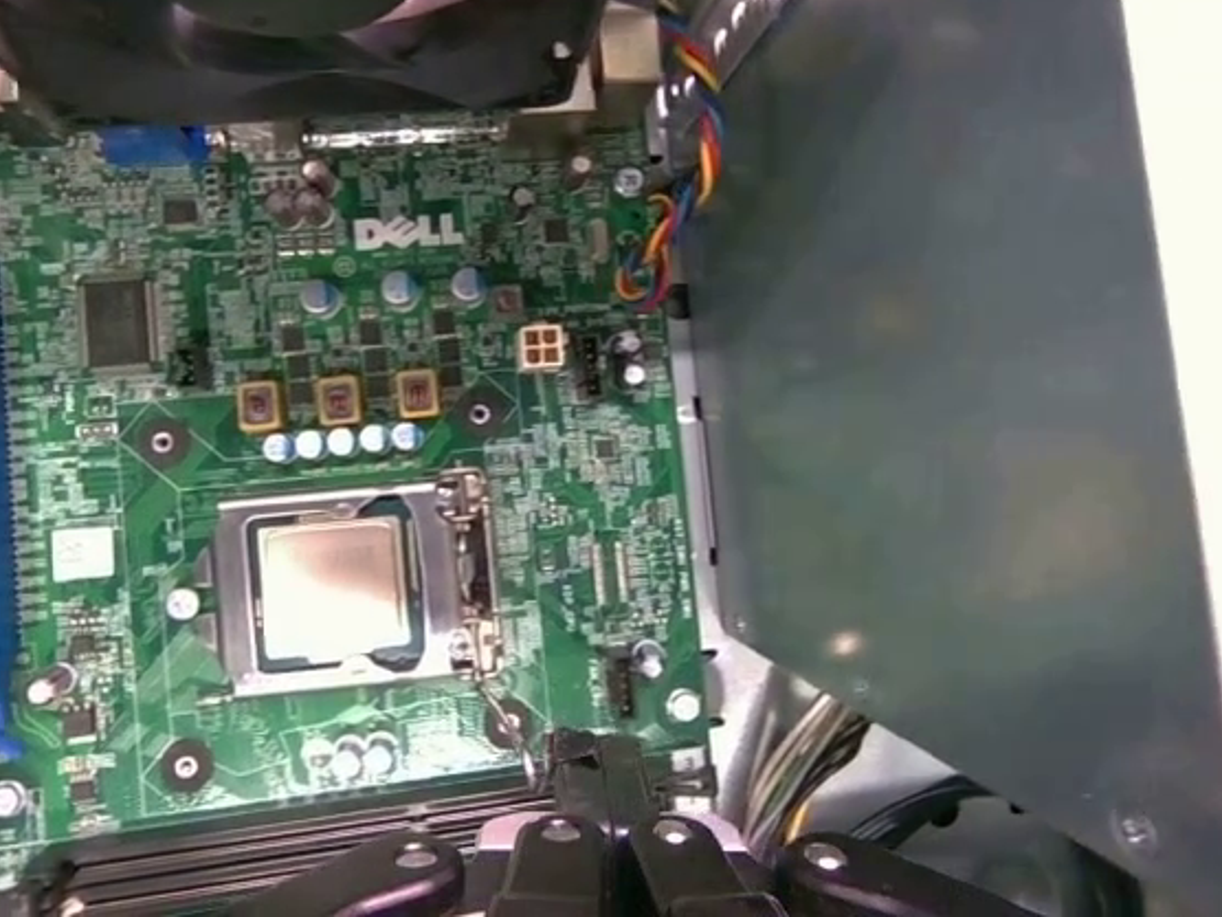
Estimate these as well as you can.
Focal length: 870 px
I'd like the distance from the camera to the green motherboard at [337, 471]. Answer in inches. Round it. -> 8in.
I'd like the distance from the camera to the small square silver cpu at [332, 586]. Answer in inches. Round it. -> 8in.
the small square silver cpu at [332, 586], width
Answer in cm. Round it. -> 3cm.
